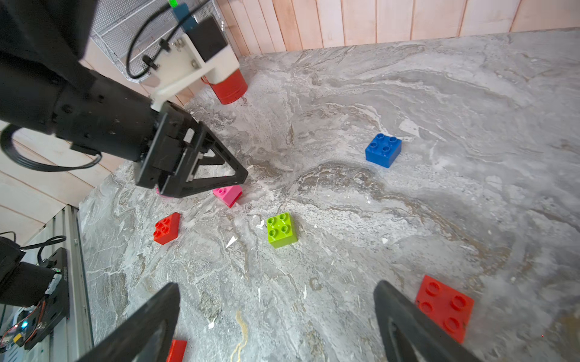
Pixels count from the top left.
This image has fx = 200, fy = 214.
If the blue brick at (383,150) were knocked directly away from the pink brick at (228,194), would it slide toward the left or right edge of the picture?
right
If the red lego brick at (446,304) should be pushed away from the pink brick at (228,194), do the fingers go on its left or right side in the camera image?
left
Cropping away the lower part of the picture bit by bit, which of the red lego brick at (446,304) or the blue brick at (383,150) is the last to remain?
the blue brick
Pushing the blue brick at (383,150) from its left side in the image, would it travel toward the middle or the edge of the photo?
the edge
